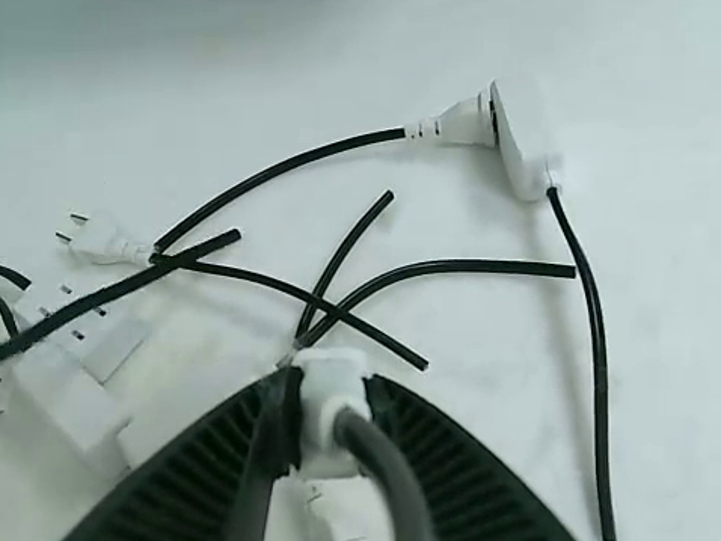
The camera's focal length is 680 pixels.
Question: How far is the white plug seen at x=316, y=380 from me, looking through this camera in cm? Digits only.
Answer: 12.8

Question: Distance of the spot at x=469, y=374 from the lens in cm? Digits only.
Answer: 24.9

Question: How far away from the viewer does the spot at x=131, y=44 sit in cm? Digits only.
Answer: 40.0

